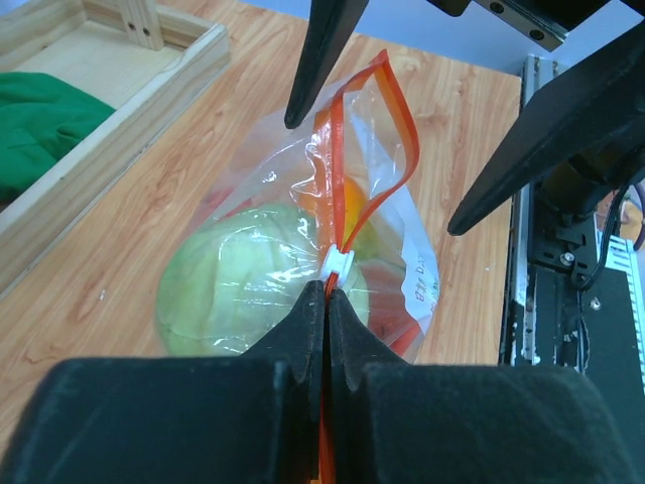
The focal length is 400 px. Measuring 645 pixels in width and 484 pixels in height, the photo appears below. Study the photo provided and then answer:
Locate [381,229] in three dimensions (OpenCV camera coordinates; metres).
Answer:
(0.024, -0.007, 0.182)

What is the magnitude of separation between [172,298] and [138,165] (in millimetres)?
326

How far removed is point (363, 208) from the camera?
168 mm

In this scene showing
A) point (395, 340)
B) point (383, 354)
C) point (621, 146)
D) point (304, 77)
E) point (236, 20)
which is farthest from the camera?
point (236, 20)

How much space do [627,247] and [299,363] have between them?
493 mm

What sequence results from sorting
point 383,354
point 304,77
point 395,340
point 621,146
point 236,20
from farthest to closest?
point 236,20 → point 621,146 → point 395,340 → point 304,77 → point 383,354

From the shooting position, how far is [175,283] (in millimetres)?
163

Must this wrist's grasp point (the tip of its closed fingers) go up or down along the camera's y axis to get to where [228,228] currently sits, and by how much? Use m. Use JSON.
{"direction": "up", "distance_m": 0.026}

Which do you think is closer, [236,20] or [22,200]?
[22,200]

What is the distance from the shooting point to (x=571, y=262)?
0.404 m

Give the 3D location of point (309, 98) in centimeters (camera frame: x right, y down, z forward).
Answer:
(-0.7, -5.6, 14.8)

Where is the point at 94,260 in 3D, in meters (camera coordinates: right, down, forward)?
(-0.218, 0.014, 0.364)

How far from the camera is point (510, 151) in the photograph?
14.9 cm

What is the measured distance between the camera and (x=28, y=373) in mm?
305

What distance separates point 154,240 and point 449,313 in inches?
11.48

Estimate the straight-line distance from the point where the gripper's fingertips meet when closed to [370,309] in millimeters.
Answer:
25

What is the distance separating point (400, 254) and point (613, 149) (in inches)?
11.31

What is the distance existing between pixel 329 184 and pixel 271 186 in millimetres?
31

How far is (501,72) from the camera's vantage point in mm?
649

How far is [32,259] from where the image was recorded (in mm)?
350

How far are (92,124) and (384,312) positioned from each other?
1.204 feet

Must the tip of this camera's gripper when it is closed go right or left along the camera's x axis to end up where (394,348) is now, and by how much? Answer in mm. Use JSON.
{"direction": "right", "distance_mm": 29}

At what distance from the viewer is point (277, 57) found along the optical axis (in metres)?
0.562

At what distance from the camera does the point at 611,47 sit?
12.1 centimetres

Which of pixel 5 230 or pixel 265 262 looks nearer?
pixel 265 262

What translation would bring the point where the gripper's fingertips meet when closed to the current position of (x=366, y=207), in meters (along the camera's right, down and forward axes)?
(0.017, -0.035, 0.020)

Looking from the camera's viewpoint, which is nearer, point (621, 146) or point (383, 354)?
point (383, 354)
